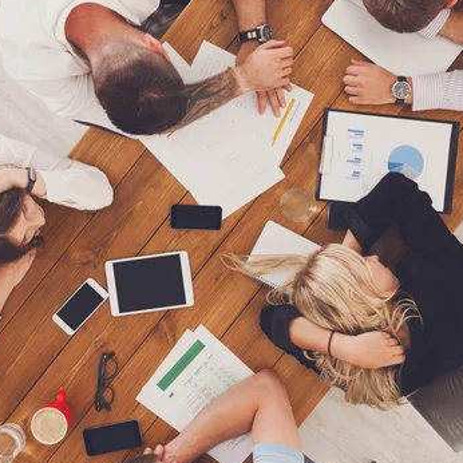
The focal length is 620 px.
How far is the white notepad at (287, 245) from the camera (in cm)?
197.5
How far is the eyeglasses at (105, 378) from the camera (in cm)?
197.4
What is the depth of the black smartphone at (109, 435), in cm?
195.7
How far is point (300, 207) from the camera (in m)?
1.966
